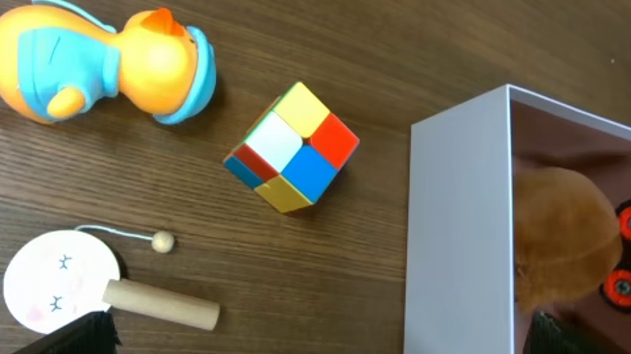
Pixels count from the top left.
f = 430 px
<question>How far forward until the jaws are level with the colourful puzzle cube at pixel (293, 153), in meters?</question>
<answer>About 0.142 m, forward only.</answer>
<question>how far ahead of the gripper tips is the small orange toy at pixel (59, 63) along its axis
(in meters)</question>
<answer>Roughly 0.119 m.</answer>
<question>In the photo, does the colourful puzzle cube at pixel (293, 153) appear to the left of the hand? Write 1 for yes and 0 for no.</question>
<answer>1</answer>
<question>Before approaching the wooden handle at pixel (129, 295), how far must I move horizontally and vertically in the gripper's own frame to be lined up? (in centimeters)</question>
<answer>Move 9.7 cm to the left and 7.4 cm down.</answer>
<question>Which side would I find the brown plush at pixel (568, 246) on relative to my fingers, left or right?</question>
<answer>Right for the brown plush at pixel (568, 246).</answer>
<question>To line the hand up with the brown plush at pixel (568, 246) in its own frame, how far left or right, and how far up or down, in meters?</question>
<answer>To line the gripper up with the brown plush at pixel (568, 246) in its own frame, it should move 0.158 m to the right and 0.085 m down.</answer>
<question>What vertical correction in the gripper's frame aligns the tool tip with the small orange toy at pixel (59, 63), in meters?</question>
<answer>It's 0.037 m up in the gripper's frame.</answer>
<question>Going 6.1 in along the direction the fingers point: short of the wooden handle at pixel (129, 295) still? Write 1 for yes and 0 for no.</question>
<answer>0</answer>
